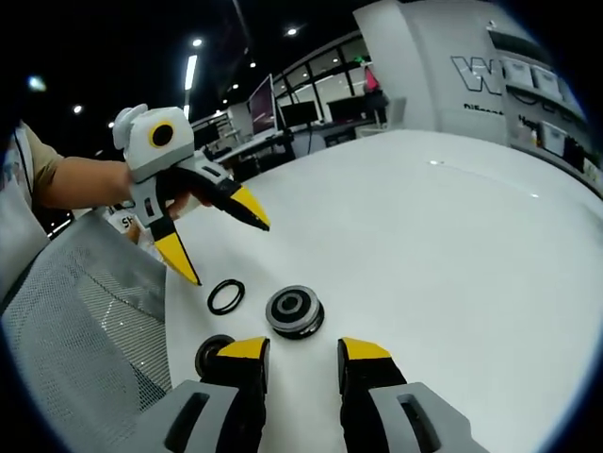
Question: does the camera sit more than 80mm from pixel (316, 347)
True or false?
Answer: true

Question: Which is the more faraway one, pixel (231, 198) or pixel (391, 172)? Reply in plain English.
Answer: Probably pixel (391, 172).

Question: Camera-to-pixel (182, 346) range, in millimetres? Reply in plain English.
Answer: Maybe 147mm.

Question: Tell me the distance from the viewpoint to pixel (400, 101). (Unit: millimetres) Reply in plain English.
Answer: Approximately 1526mm.

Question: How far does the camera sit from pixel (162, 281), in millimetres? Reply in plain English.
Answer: Approximately 275mm.

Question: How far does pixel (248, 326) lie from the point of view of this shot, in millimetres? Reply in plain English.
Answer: 157mm.

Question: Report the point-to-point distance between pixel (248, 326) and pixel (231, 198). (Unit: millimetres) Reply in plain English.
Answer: 116mm

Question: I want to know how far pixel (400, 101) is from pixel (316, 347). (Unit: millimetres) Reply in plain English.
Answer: Straight line: 2284mm.

